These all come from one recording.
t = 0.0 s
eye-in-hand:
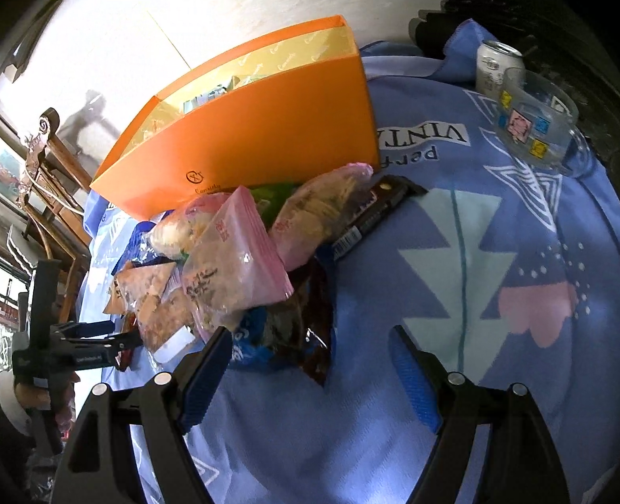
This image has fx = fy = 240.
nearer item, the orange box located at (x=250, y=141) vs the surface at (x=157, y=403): the surface at (x=157, y=403)
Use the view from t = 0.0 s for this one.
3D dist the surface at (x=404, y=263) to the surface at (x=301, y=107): 13 centimeters
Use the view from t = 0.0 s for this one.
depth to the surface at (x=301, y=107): 15 centimeters
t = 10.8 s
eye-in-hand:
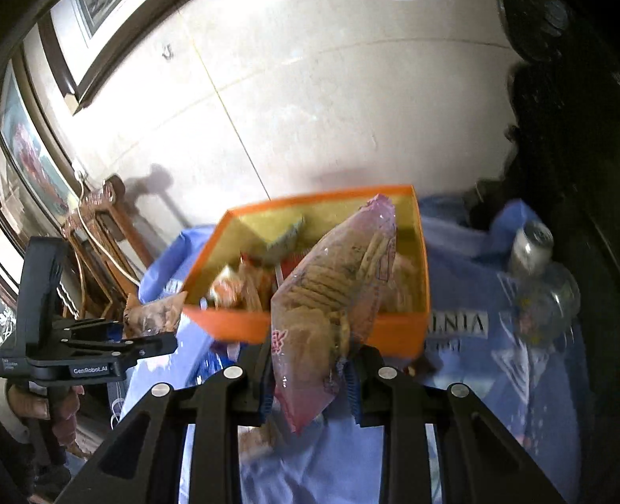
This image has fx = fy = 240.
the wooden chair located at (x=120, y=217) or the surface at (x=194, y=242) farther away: the surface at (x=194, y=242)
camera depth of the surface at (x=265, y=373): 8 centimeters
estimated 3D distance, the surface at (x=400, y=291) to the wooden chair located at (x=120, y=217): 59 centimeters
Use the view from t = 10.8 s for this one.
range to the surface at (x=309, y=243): 44 centimeters
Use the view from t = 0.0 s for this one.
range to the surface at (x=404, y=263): 16 centimeters
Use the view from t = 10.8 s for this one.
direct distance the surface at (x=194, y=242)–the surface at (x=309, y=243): 35 centimeters
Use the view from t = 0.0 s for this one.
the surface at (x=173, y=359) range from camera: 18 centimeters
